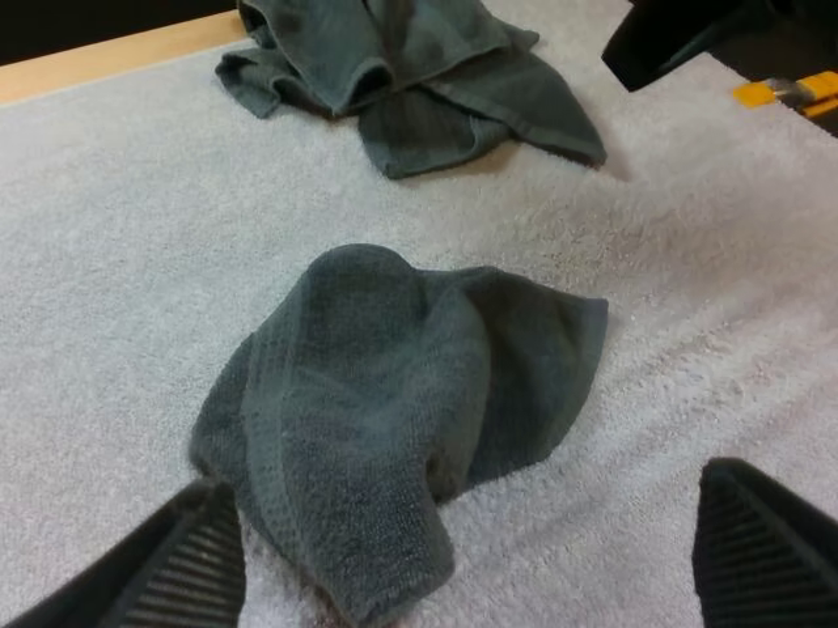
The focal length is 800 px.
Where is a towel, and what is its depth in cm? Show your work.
Pixel: (443, 81)
Opposite edges: (228, 89), (570, 89)
Size in pixels = 570 − 228 = 342 px
True size ≈ 26.8 cm
Depth = focal length × true size / size in pixels = 800 × 26.8 / 342 = 62.7 cm
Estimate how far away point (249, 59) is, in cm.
61.2
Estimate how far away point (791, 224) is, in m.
0.590
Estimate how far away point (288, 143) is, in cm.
59.1
